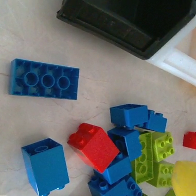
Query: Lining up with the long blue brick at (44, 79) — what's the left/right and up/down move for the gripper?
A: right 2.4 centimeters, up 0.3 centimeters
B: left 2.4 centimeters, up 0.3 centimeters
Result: B
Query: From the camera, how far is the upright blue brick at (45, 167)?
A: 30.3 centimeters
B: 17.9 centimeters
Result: B
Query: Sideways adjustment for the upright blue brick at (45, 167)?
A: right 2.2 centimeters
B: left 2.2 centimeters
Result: B
